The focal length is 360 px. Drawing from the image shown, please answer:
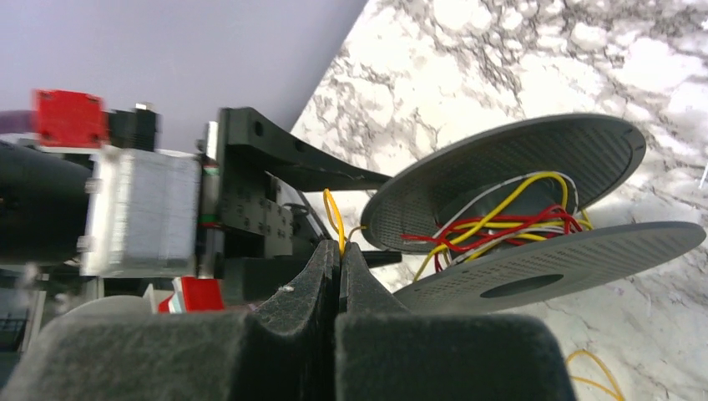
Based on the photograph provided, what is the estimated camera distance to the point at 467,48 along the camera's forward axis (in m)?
0.444

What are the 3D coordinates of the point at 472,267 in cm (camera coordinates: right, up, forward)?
(5.7, -3.2, 17.6)

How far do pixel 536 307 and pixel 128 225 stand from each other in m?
0.326

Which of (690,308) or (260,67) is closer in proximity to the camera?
(690,308)

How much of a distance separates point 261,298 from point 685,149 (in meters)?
0.328

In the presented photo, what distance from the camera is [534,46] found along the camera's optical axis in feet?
1.252

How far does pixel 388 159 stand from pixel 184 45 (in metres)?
0.377

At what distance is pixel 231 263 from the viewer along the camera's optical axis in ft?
0.541

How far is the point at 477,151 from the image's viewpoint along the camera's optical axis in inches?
7.78

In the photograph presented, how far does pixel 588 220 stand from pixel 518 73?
0.572 ft

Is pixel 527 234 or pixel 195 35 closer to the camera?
pixel 527 234

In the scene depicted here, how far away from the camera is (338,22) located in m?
0.659

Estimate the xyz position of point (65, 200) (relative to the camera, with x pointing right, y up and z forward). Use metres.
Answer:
(-0.133, 0.001, 0.164)

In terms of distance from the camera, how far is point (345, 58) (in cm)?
62.1

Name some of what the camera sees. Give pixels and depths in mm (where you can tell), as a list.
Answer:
- yellow cable (334, 213)
- spool (534, 217): 225 mm

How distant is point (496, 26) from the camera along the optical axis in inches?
16.57

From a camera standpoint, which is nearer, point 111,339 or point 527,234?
point 111,339

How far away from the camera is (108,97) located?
0.563m
